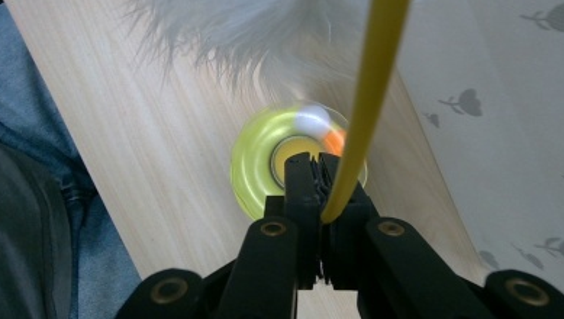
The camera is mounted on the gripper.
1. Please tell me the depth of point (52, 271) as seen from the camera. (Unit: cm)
27.8 centimeters
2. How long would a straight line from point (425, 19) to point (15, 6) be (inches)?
13.0 inches
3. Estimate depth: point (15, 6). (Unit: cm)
27.1 centimeters
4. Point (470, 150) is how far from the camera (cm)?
21.4 centimeters
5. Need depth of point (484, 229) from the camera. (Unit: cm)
24.1 centimeters
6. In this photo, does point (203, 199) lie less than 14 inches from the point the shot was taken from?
Yes
